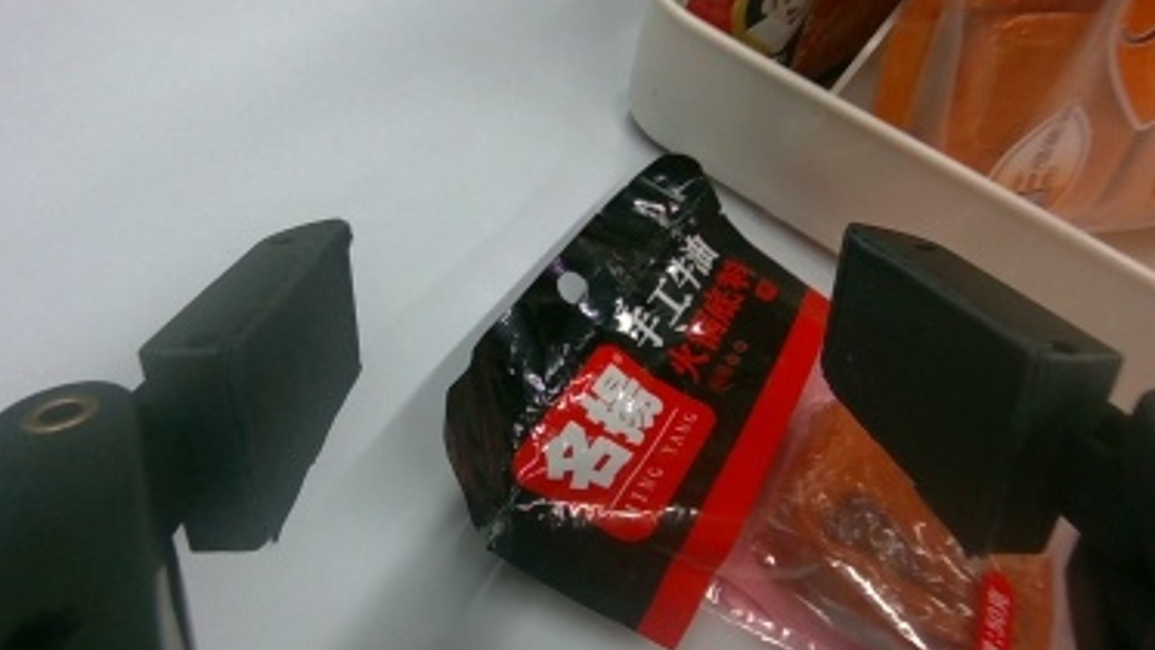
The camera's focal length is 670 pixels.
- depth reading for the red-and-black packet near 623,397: 152 mm
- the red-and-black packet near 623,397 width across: 65 mm
